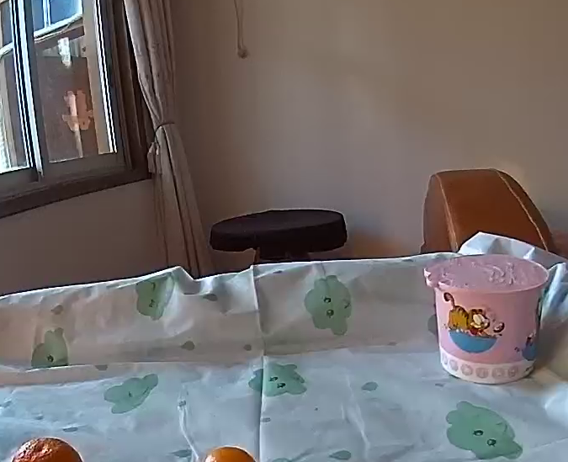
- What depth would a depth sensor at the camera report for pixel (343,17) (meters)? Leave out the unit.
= 2.46
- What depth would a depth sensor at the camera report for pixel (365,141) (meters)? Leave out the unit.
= 2.53
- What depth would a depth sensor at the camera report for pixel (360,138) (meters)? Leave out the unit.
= 2.54
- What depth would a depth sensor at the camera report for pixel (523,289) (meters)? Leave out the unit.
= 0.36
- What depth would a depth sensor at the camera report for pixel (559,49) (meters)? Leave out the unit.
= 2.17
